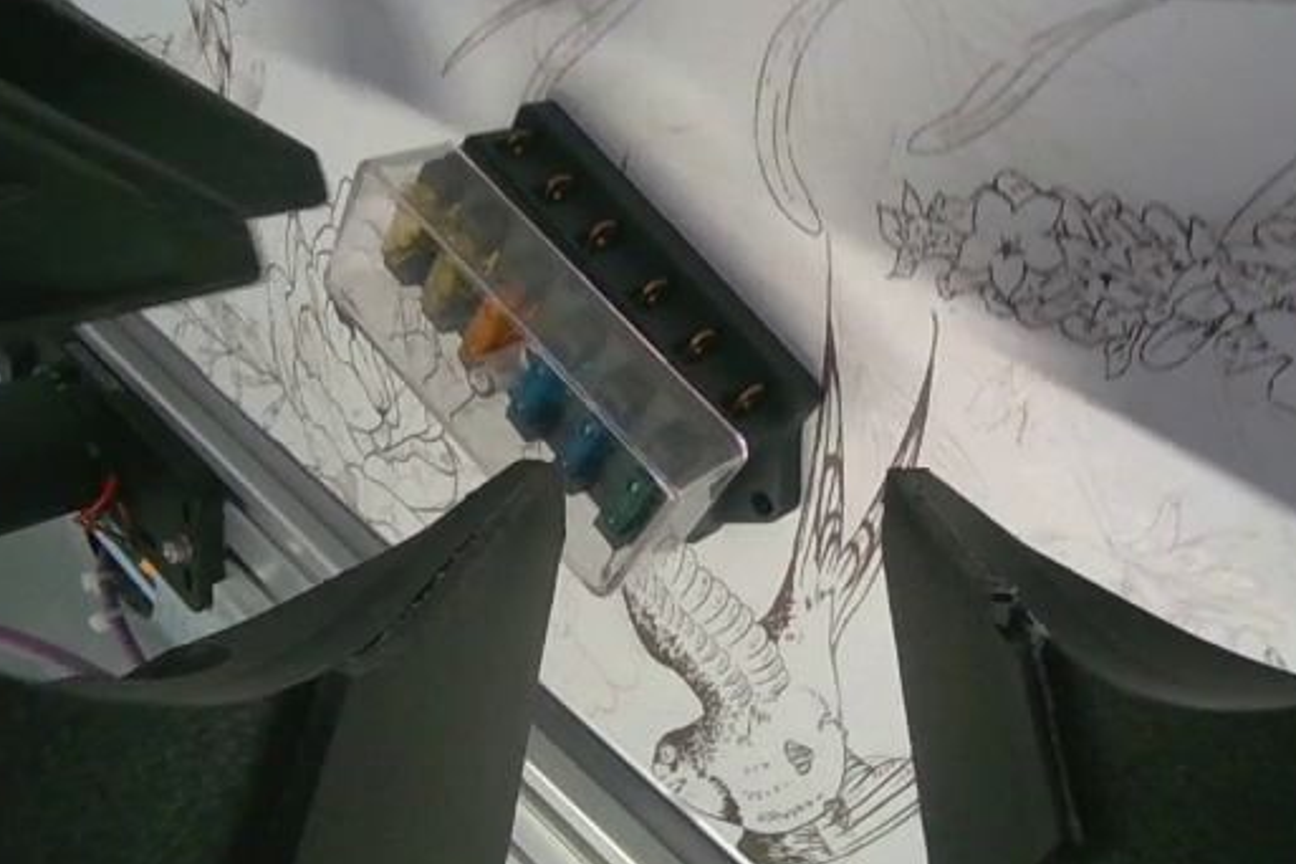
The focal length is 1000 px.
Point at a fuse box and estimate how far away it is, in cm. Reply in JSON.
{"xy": [562, 329], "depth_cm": 19.0}
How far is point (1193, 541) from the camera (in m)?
0.16
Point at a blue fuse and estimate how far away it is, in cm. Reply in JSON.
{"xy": [539, 397], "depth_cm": 19.6}
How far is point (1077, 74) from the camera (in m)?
0.15
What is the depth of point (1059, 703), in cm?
7.3
